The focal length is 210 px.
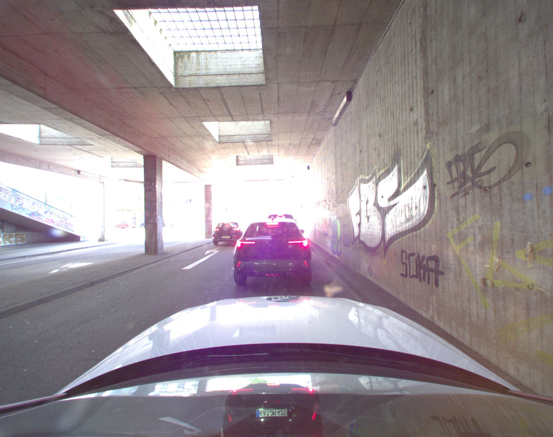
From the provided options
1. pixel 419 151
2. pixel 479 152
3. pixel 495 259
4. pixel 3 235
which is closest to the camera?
pixel 495 259

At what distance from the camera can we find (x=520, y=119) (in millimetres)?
1748

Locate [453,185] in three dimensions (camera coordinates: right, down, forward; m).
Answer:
(2.03, -0.36, 2.43)

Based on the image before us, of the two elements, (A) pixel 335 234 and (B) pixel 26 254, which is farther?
(B) pixel 26 254

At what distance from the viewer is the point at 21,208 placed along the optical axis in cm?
1201

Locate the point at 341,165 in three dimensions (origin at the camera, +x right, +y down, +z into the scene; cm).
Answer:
(198, -166, 676)

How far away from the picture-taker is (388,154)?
3840 mm

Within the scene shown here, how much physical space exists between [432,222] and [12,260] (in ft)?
49.5

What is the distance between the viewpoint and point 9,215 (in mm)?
12173

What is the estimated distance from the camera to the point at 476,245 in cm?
217

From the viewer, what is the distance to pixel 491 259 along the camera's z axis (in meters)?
1.99

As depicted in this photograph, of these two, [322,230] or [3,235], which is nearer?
[322,230]

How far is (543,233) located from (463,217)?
72cm

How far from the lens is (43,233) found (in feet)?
48.4

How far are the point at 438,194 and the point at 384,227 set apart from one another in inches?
57.6

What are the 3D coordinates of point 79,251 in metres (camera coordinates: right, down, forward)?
(-11.07, 1.85, 11.42)

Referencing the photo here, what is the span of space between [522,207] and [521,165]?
35cm

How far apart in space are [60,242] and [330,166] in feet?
65.2

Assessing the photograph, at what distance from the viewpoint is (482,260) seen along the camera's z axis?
82.2 inches

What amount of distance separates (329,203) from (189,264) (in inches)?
224

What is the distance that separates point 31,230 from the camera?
14023mm

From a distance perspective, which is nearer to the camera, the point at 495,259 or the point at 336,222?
the point at 495,259

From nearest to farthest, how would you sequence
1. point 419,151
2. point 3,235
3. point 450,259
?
point 450,259
point 419,151
point 3,235
